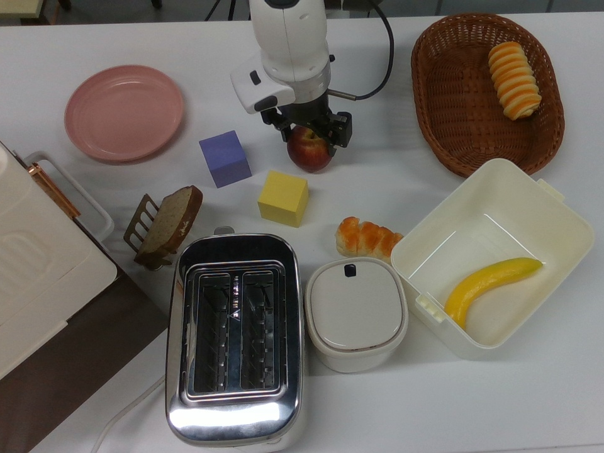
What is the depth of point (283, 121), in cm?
85.6
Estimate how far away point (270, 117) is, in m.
0.873
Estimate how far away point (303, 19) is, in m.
0.619
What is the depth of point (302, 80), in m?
0.707
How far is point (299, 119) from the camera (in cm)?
79.8
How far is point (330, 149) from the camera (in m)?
0.897
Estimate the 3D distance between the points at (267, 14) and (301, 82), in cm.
11.4
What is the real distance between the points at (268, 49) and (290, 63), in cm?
3.2
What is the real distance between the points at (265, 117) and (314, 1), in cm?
28.6
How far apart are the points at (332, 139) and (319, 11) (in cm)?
25.8
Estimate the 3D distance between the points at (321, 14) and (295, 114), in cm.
17.6
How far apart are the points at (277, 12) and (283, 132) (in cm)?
30.7
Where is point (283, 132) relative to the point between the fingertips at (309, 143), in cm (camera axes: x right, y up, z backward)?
-4.0, 1.4, 2.5
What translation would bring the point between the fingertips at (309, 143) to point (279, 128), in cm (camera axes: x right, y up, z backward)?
-4.5, 1.8, 3.8
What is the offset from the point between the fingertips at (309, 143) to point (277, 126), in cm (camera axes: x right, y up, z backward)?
-4.9, 2.1, 3.9
